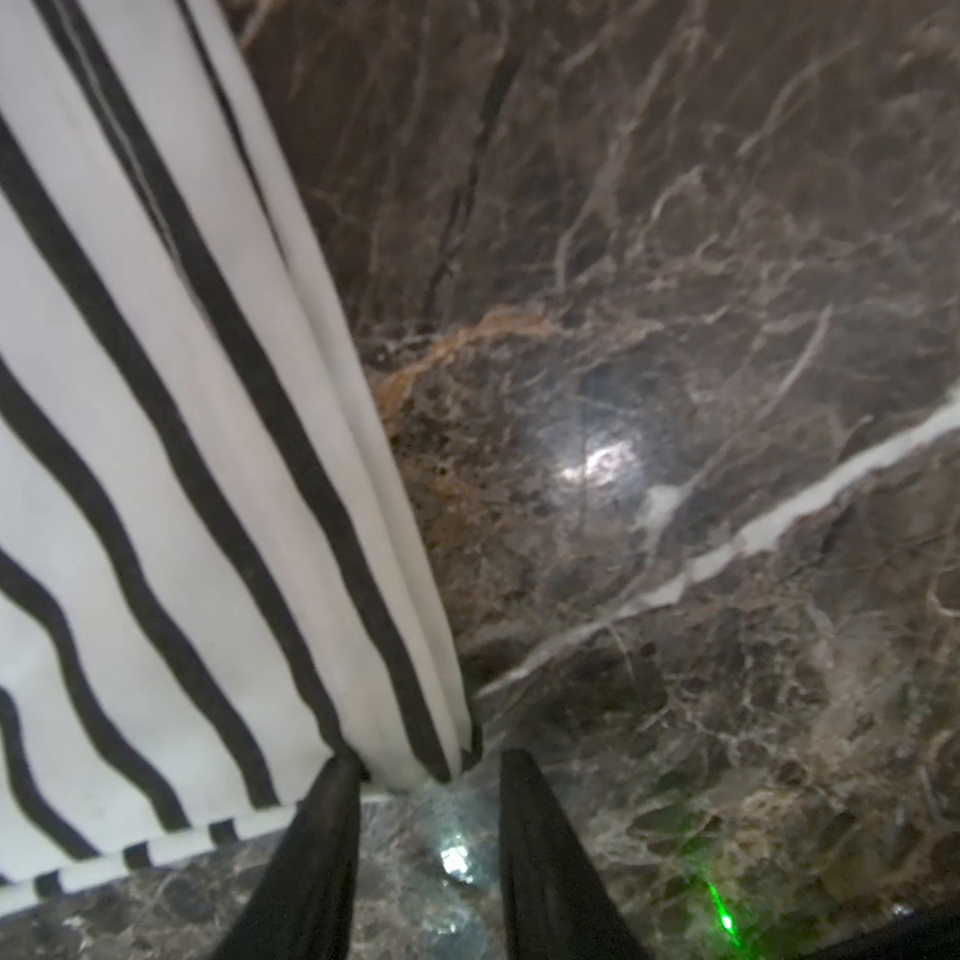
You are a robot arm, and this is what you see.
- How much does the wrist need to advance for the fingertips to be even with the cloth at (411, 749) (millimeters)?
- Around 9 millimeters
